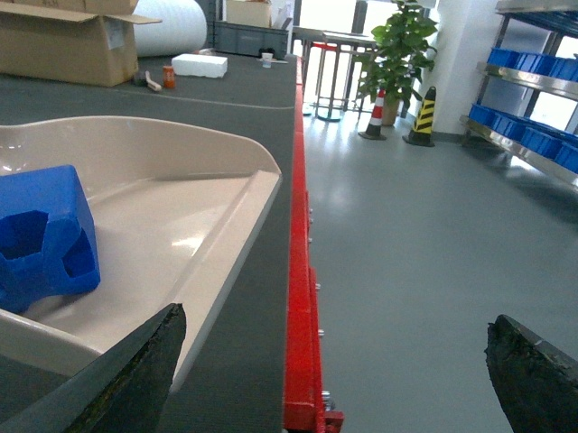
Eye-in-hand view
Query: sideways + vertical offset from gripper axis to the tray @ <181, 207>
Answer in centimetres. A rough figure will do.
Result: It's 11 cm left and 7 cm down.
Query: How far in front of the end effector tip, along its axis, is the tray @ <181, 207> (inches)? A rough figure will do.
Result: Close to 7 in.
